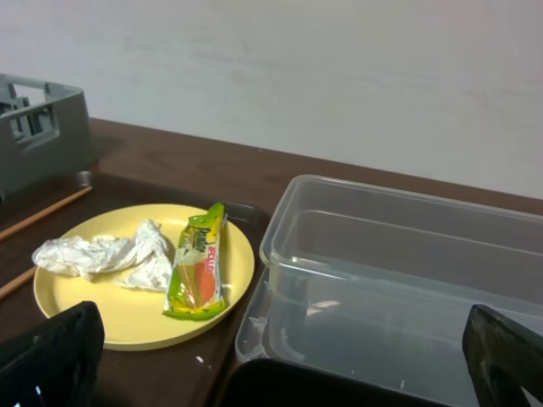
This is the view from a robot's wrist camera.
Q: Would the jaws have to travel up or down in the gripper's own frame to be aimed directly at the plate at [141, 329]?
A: down
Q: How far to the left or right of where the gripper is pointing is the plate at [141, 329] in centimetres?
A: 10.7 left
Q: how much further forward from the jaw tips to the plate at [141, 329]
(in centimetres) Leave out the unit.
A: 14.5
